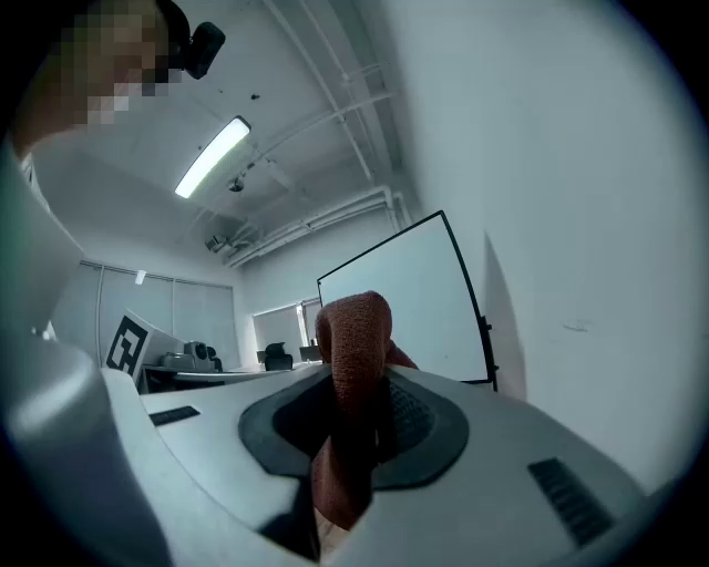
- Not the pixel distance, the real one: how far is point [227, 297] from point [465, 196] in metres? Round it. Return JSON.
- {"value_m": 4.2}
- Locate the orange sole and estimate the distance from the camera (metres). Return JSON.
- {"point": null, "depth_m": null}
